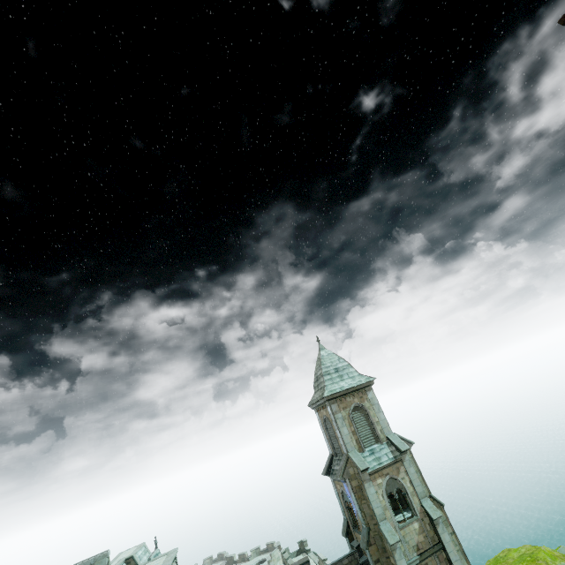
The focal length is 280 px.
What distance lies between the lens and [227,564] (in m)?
62.8

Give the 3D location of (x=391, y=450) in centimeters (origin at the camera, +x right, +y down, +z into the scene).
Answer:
(959, 1480, 2486)

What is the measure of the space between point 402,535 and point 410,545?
0.77 m

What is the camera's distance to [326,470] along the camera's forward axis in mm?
27203

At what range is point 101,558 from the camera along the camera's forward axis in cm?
1914

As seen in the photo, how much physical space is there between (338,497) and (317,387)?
981cm

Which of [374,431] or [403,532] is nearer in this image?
[403,532]

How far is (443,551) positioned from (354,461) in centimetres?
862

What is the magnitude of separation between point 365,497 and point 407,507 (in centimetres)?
745

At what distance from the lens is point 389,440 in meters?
25.5

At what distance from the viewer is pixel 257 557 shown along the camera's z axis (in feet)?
200

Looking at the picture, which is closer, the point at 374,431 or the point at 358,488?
the point at 358,488

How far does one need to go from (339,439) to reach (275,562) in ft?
165

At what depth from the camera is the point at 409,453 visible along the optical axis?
83.7 ft

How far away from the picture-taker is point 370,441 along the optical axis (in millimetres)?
25484

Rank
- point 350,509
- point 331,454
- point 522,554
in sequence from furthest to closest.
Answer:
point 331,454 → point 350,509 → point 522,554

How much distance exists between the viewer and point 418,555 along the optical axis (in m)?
21.1

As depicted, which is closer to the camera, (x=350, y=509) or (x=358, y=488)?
(x=358, y=488)

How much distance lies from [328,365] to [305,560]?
16.6m

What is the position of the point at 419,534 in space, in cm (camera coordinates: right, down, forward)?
(1062, 1950, 2186)

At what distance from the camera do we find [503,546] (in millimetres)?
79312

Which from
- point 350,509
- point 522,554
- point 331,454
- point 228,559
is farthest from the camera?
point 228,559

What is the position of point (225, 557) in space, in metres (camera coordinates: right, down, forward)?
(-12.94, 62.48, 64.19)
